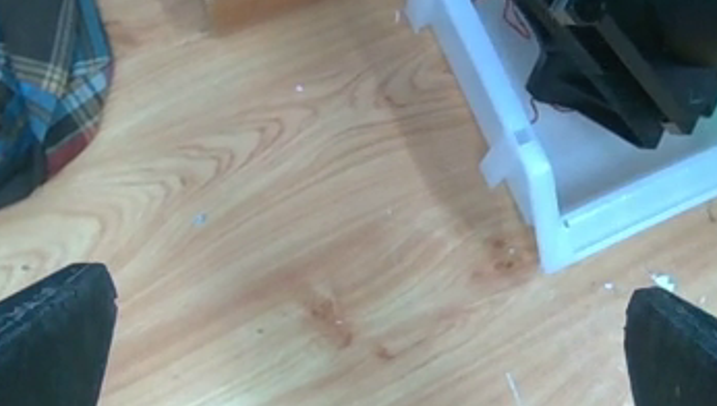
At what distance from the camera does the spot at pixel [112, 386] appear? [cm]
43 cm.

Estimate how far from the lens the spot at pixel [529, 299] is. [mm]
443 mm.

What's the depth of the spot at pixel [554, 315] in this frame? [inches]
17 in.

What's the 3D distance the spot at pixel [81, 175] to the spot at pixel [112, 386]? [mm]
105 mm.

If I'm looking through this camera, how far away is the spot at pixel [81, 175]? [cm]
45 cm.

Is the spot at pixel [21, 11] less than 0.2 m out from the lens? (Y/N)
N.

